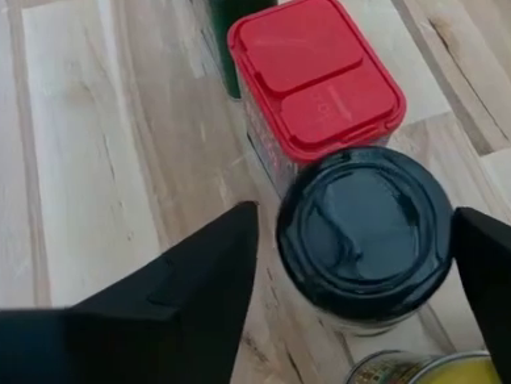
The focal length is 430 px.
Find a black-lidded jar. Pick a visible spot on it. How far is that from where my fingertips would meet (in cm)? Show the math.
Where the fingertips would meet: at (359, 222), depth ~ 10.9 cm
Black-lidded jar: at (364, 213), depth ~ 10.4 cm
Forward = object depth - fingertip depth = 10.4 - 10.9 = -0.5 cm
Right of the fingertips ~ 0.1 cm
Down from the fingertips ~ -0.3 cm
Total distance = sqrt(forward**2 + right**2 + down**2) = sqrt((-0.5)**2 + 0.1**2 + (-0.3)**2) = 0.6 cm
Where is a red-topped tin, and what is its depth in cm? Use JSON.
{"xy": [323, 103], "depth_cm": 14.6}
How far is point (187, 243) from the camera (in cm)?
7.9
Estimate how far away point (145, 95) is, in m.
0.237
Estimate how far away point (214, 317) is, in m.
0.073
